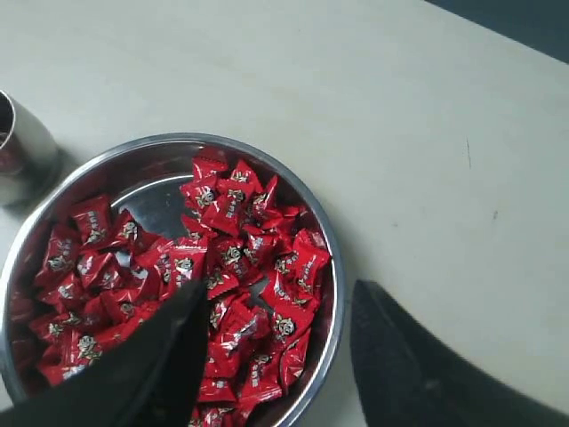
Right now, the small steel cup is 10.7 inches from the gripper tips.
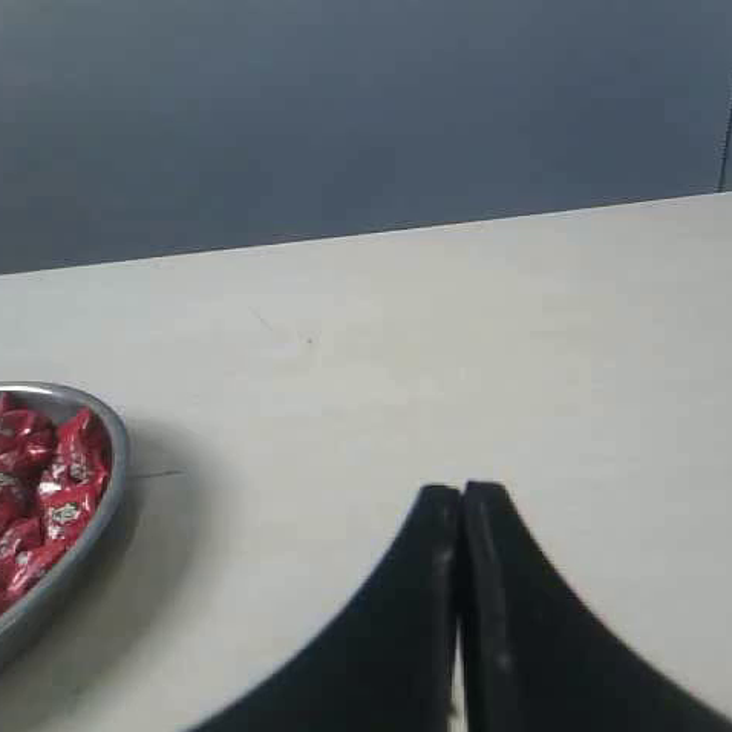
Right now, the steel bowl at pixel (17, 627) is 10.6 inches from the gripper tips.
